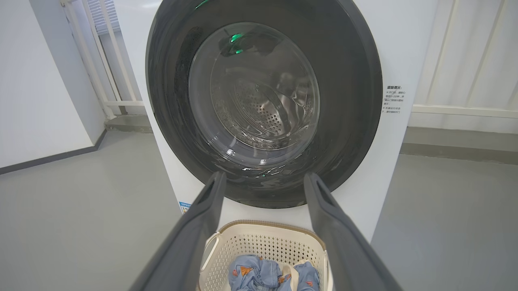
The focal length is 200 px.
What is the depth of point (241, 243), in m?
0.559
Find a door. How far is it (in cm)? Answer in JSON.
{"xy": [348, 100], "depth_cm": 31.4}
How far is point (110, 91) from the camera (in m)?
1.487
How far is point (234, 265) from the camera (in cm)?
49.8
